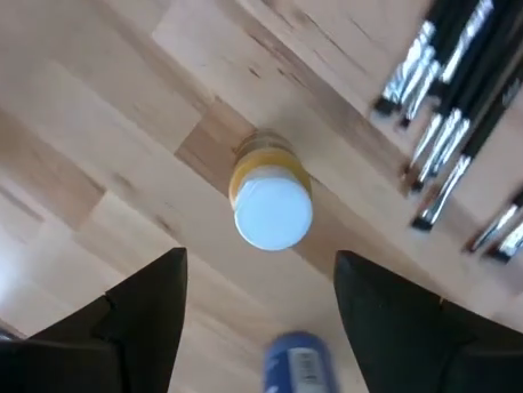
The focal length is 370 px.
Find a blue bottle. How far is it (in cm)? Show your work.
Location: (300, 384)
Opposite edges: (265, 371), (331, 371)
Span in the image = 331 - 265 = 66 px
Real span ≈ 4.1 cm
Depth = focal length × real span / span in the image = 370 × 4.1 / 66 = 23.0 cm
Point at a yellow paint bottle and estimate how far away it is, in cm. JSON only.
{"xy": [270, 190], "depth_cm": 12.9}
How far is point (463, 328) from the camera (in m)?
0.062
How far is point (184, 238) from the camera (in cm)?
24.1
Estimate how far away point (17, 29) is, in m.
0.207
